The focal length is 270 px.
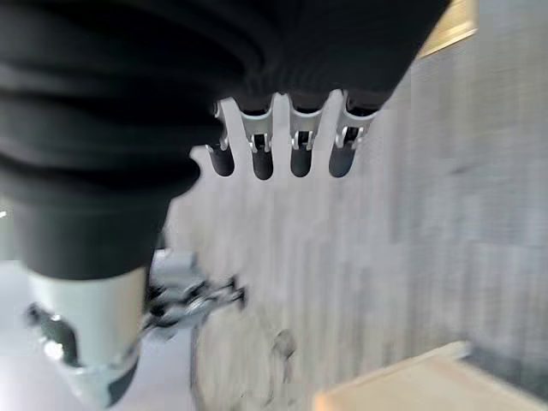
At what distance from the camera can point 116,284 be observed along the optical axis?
0.07 meters

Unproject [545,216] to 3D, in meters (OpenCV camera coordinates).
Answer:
(0.563, -0.005, 0.528)

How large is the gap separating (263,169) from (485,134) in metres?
0.70

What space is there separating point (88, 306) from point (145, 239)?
26mm

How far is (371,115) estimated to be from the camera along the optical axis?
11.8 centimetres

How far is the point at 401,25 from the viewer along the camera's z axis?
6.2 cm

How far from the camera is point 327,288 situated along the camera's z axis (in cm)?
107.7

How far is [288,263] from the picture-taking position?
1322mm

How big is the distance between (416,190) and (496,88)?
28.4cm

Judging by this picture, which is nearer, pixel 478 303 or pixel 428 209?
pixel 478 303

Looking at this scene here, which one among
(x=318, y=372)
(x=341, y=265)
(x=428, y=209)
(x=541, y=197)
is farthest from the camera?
(x=318, y=372)

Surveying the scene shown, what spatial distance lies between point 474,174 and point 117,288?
2.625 ft

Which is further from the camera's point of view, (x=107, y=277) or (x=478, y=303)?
(x=478, y=303)

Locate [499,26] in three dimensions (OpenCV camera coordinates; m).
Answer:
(0.542, -0.438, 0.601)

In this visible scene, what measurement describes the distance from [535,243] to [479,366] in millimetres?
303

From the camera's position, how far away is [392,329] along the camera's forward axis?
82.2 cm

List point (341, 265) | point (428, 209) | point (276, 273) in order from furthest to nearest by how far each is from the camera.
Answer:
point (276, 273)
point (341, 265)
point (428, 209)

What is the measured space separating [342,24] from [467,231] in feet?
2.51

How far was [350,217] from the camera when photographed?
98.8 centimetres

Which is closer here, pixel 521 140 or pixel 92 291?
pixel 92 291

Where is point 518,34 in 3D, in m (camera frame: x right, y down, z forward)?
(0.557, -0.398, 0.569)

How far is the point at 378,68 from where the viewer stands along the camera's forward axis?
73 mm

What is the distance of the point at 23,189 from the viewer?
5.4 centimetres
